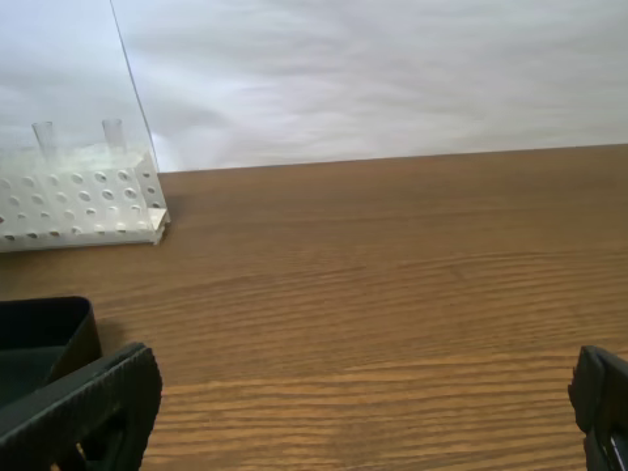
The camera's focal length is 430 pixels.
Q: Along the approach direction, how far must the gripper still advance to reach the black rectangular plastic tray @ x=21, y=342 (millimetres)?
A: 142
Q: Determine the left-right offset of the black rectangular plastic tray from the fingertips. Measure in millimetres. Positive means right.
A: -275
